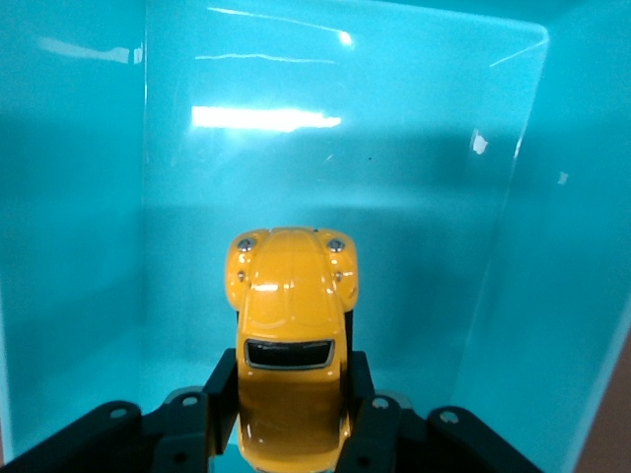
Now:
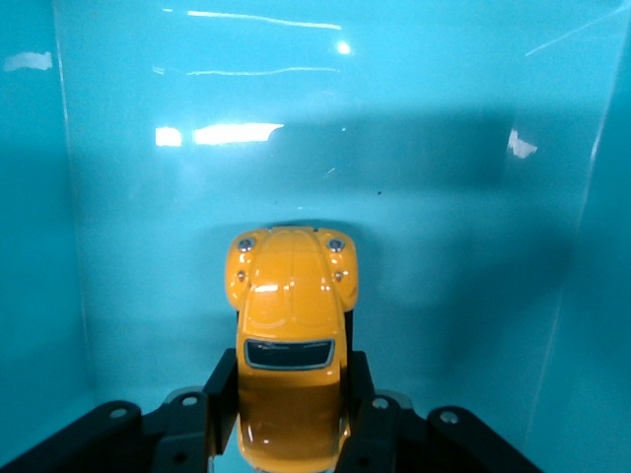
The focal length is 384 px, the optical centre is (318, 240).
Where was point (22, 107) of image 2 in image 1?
[123, 78]
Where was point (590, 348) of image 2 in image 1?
[507, 276]
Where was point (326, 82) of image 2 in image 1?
[338, 76]
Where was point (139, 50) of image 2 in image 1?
[205, 42]
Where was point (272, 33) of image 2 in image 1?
[302, 39]
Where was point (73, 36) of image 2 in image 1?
[158, 29]
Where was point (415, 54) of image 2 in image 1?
[402, 62]
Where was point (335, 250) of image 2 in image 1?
moved
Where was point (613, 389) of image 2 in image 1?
[517, 299]
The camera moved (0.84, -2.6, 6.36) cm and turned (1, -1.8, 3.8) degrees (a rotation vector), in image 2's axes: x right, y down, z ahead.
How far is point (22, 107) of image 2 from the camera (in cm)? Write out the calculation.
In image 1: (123, 78)
Lens distortion: small
Corrected for the turn = (123, 78) rotated by (-1, 1.8, -3.8) degrees = (129, 101)
Shift in x = 129 - 22 = 107 px
Pixels from centre = 129 - 318 = -189 px
Depth = (focal length * move right - pixels from centre * move ahead) / shift = (384 * 0.84 - (-189) * 6.36) / 107 = (322.56 - (-1202.04)) / 107 = 1524.6 / 107 = 14.2 cm
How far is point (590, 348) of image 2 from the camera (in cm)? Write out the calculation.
In image 1: (507, 276)
Lens distortion: small
Corrected for the turn = (507, 276) rotated by (-1, 1.8, -3.8) degrees = (525, 270)
Shift in y = 270 - 348 = -78 px
Pixels from centre = 270 - 240 = 30 px
Depth = (focal length * move down - pixels from centre * move ahead) / shift = (384 * (-2.6) - 30 * 6.36) / (-78) = (-998.4 - 190.8) / (-78) = -1189.2 / (-78) = 15.2 cm
